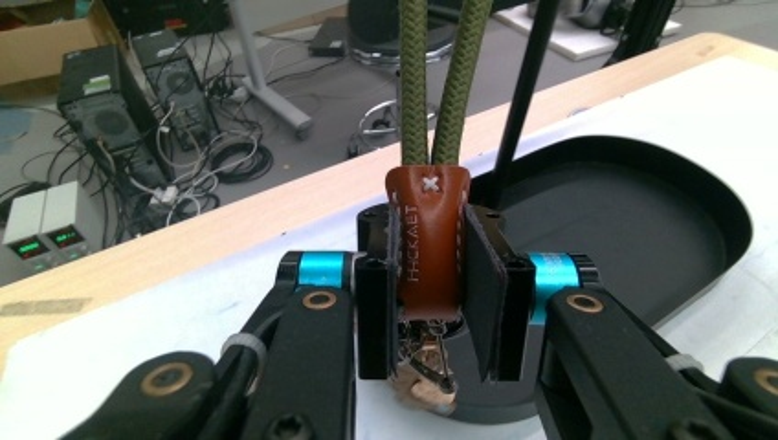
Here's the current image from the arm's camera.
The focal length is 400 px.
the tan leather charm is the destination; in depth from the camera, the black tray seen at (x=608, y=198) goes closer
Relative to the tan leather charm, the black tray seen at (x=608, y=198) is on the right in the image.
